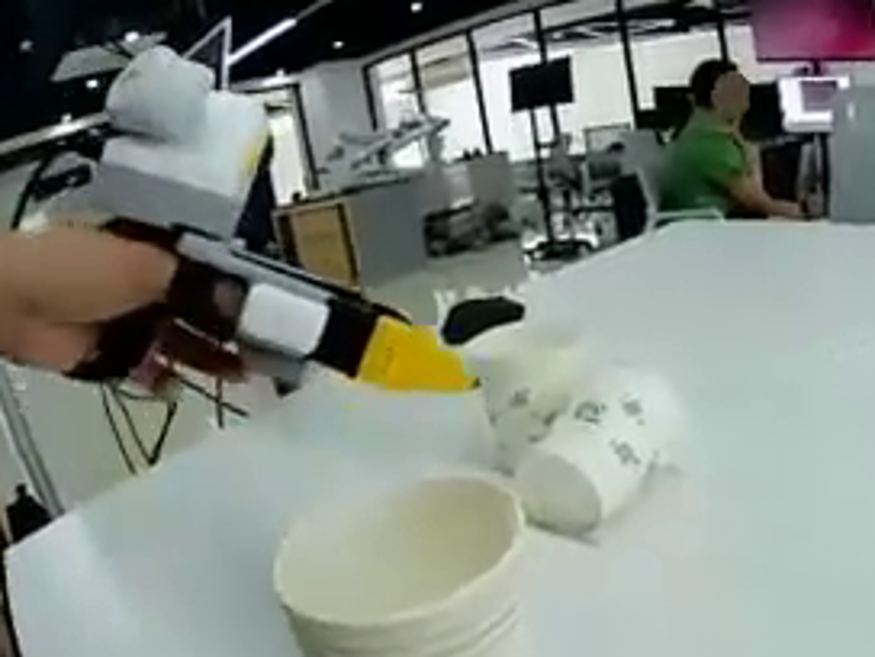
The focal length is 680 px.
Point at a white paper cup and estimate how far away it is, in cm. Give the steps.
Pixel: (525, 365)
Endpoints: (487, 405), (583, 376)
Span in pixels = sqrt((583 - 487)^2 + (405 - 376)^2) = 100 px
True span: about 6.0 cm
Depth = focal length * true span / span in pixels = 680 * 6.0 / 100 = 40.8 cm
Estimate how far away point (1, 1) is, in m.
2.70
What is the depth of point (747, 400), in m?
0.48
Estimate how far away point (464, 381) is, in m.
0.33
